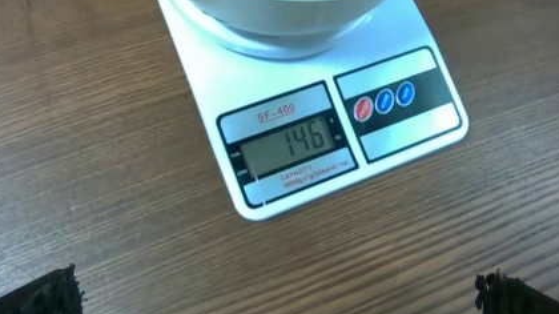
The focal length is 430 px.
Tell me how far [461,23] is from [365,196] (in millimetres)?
145

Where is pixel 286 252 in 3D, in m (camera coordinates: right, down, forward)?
(0.004, 0.054, 0.249)

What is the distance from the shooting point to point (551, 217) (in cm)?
26.8

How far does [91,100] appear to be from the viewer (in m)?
0.260

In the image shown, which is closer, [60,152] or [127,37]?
[60,152]

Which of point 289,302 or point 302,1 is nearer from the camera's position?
point 302,1

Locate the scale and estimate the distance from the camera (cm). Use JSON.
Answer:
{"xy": [329, 131], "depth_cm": 24.9}

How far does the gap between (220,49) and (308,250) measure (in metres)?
0.127

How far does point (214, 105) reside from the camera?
0.243 metres

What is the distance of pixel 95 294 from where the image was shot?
23.5 cm

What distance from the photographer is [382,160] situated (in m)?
0.251

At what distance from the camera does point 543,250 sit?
26.3cm

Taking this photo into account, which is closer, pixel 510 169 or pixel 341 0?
pixel 341 0

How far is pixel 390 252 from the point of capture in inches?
10.01

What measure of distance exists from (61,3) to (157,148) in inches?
4.54

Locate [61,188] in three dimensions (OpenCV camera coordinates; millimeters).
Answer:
(-122, 17, 246)

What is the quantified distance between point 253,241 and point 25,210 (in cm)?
12.7

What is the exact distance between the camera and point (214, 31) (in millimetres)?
239
